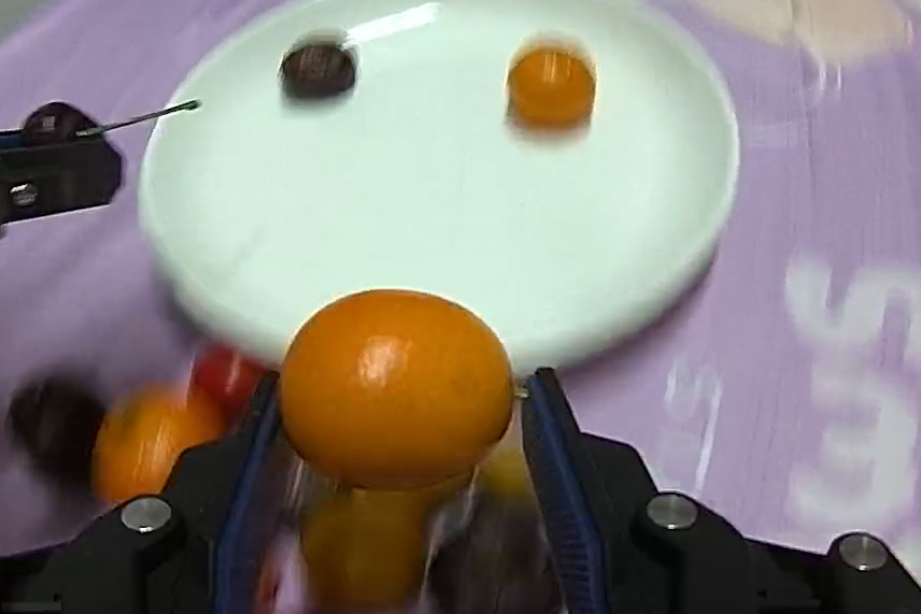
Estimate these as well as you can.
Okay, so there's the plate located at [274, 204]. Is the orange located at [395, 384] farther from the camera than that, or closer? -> Closer.
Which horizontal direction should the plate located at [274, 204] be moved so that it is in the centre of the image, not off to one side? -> Right.
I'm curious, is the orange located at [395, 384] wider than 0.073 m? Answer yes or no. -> No.
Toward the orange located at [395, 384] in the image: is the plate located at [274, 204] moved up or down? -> Down.
